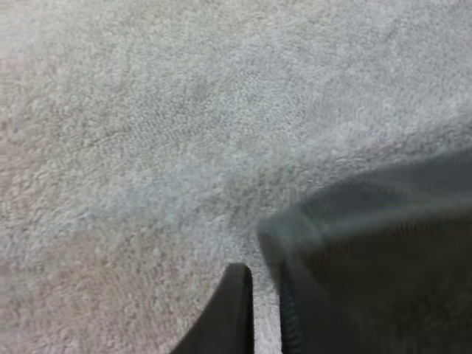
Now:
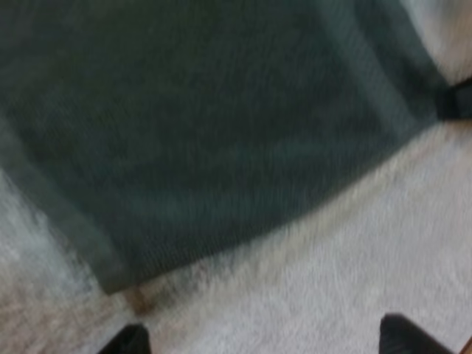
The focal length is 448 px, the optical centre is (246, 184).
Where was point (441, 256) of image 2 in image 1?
out of view
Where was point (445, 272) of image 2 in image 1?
out of view
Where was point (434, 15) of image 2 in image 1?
out of view
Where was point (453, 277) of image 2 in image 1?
out of view
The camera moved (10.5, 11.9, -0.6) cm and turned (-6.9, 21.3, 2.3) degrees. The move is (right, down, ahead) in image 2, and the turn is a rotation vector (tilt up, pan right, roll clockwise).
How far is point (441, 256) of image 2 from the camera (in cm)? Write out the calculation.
In image 1: out of view, so can't triangulate
Depth by eye ~ 29.6 cm
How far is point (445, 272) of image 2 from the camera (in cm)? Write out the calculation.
In image 1: out of view, so can't triangulate
Depth by eye ~ 29.5 cm
